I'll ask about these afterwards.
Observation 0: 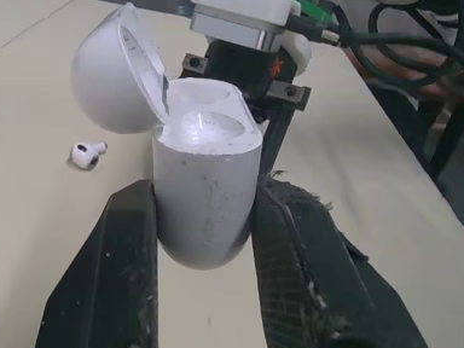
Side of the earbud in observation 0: left.
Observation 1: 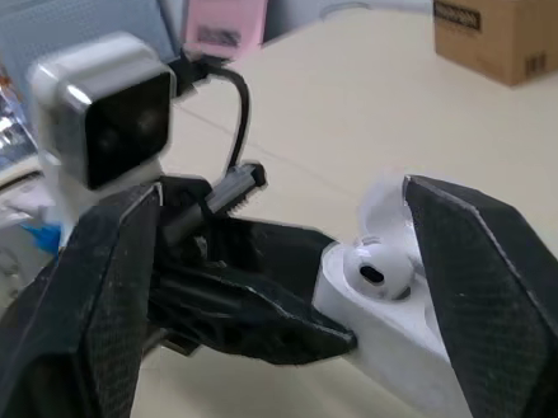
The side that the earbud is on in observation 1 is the right.
